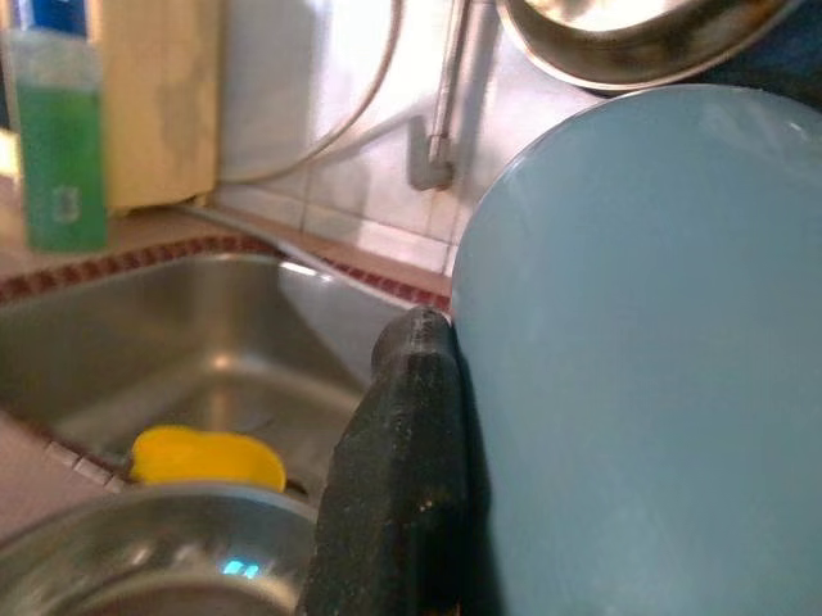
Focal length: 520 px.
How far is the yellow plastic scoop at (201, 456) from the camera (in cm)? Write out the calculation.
True span ≈ 10.7 cm
Edge pixels: (132, 453), (281, 461)
Apparent span = √((281 - 132)² + (461 - 453)²) = 149 px
Distance = focal length × true span / apparent span = 520 × 10.7 / 149 = 37.3 cm
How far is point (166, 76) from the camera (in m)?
0.522
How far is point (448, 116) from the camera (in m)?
0.516
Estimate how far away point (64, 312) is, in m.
0.415
